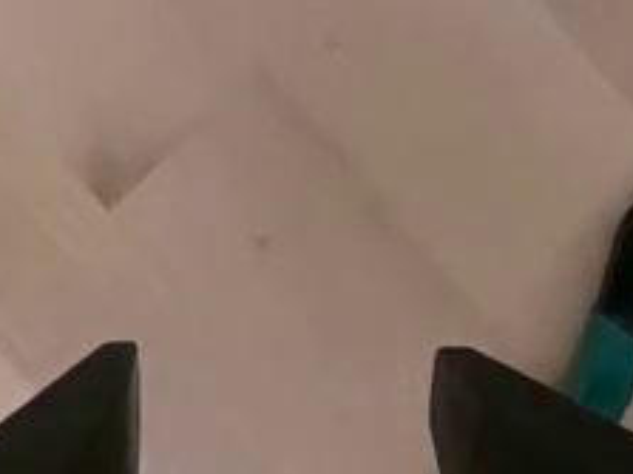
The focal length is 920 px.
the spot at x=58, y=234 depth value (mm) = 202
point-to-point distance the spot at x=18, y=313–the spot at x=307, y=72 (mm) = 88
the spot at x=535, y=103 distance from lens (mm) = 177
